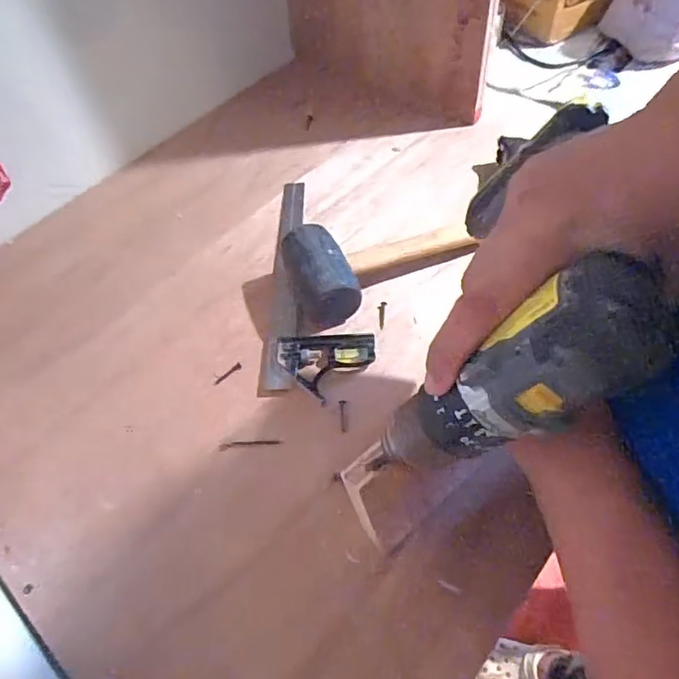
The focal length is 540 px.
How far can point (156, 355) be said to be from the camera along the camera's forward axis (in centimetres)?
53.6

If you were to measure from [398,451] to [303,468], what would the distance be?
16.9 cm

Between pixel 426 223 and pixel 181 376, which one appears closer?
pixel 181 376

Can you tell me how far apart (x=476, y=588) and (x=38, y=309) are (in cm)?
52.6

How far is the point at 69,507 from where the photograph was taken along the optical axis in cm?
45.0

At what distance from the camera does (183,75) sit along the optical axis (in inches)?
35.19

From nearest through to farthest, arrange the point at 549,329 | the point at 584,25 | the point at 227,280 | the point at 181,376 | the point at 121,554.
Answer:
1. the point at 549,329
2. the point at 121,554
3. the point at 181,376
4. the point at 227,280
5. the point at 584,25

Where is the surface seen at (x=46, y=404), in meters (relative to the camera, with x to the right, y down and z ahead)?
(-0.280, 0.062, 0.511)

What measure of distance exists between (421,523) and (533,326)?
0.774 ft

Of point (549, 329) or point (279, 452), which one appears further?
point (279, 452)

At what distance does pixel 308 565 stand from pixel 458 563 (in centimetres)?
11.3

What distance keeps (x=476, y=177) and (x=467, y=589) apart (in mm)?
467

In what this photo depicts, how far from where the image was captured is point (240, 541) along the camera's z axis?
425mm

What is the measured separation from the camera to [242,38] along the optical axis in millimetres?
878

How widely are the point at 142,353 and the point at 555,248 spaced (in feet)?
1.400

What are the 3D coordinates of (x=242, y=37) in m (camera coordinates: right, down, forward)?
(-0.159, -0.495, 0.876)

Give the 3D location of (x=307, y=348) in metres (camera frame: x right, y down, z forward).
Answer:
(-0.030, 0.008, 0.511)

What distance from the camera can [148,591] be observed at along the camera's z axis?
408mm

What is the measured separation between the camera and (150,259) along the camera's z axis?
0.628 metres

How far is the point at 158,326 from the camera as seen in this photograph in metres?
0.560

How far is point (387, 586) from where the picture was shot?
39.3cm

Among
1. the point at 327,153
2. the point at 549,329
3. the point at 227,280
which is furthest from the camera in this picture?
the point at 327,153

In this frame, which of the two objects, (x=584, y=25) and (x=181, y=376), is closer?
(x=181, y=376)
